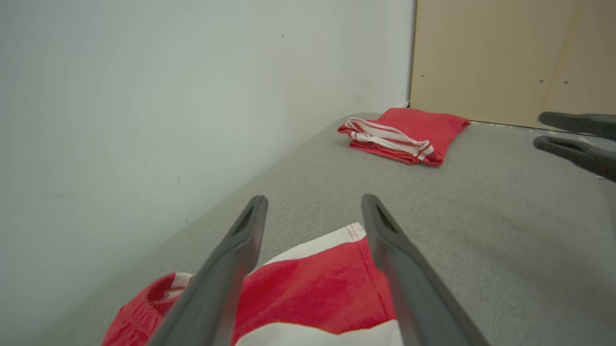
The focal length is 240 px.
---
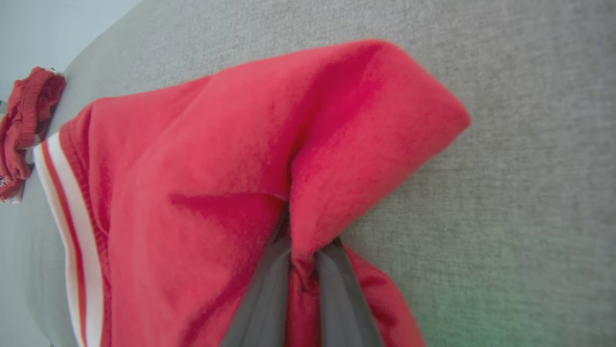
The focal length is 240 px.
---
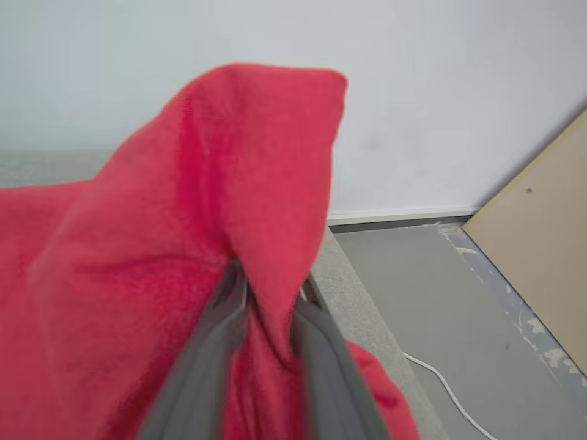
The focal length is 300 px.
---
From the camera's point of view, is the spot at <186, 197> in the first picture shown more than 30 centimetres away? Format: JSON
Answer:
{"value": true}
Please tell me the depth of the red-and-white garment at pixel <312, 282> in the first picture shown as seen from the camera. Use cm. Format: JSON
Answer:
{"value_cm": 21.3}
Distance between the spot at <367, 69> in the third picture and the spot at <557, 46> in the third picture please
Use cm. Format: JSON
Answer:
{"value_cm": 38.4}
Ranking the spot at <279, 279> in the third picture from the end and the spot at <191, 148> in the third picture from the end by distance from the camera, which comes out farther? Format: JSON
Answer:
{"value": "spot at <191, 148> in the third picture from the end"}
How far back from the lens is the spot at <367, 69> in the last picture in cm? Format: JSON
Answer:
{"value_cm": 45.0}
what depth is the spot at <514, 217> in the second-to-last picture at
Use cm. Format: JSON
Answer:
{"value_cm": 6.5}
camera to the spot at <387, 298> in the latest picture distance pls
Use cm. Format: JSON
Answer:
{"value_cm": 69.9}
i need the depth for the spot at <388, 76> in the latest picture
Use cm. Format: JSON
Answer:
{"value_cm": 47.5}
